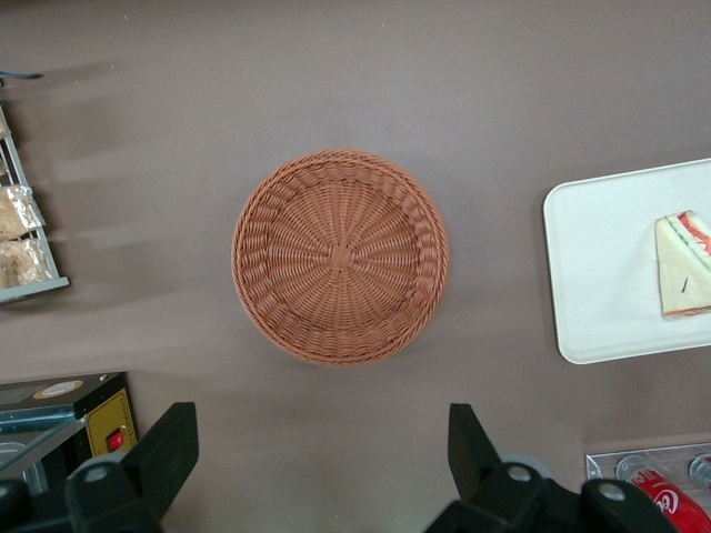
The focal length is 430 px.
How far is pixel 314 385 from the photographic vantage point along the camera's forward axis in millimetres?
663

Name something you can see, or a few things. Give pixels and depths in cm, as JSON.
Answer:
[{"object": "tray", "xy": [600, 268], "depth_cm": 61.6}, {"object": "basket", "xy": [340, 255], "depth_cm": 62.0}]

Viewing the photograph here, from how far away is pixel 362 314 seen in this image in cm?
62.9

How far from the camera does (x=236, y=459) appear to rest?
687mm

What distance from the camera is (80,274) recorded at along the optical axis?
0.655 metres

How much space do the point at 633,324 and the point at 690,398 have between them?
0.146 meters

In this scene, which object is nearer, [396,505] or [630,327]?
[630,327]

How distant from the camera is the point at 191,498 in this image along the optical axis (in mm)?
700

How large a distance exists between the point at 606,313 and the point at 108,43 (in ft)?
2.665

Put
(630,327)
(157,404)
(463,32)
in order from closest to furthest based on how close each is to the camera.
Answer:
(463,32)
(630,327)
(157,404)

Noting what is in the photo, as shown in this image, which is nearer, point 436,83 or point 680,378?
point 436,83

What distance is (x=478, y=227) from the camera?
61.9 centimetres

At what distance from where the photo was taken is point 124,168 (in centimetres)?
63.0

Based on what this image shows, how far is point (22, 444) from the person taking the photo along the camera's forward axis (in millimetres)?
479

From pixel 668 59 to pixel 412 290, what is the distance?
0.463 m

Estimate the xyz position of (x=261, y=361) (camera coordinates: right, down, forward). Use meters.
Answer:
(-0.149, 0.137, 0.662)

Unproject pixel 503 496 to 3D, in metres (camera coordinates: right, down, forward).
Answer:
(0.033, 0.050, 0.096)

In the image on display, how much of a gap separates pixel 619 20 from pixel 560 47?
0.267ft
